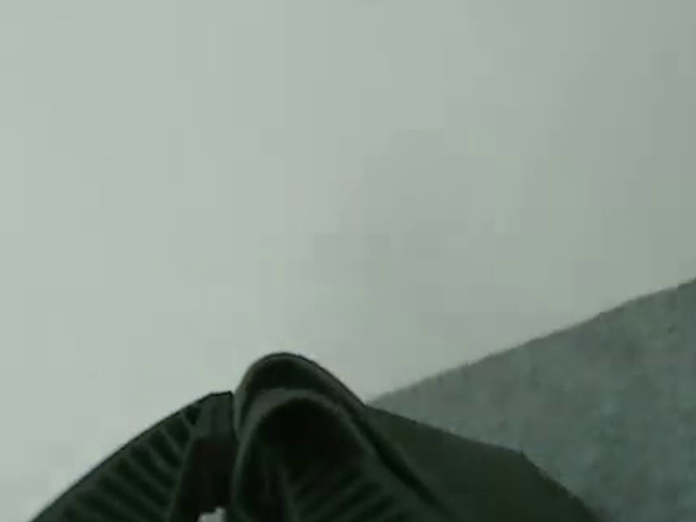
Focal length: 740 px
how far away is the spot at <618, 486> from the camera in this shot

48.2 cm.

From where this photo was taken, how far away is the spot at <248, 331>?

52.9 cm.

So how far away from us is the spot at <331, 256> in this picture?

52.2 cm.

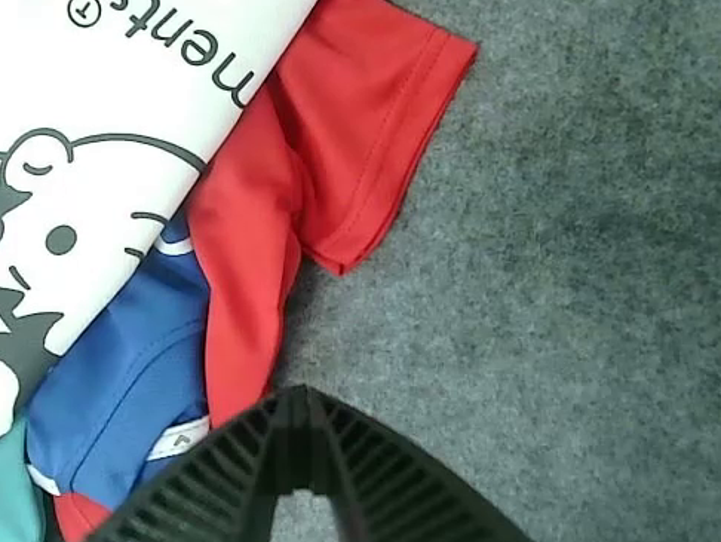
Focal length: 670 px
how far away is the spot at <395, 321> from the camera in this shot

26.2 cm.

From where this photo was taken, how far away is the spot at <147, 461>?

23.2 cm.

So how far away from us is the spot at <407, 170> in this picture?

25.9 cm.

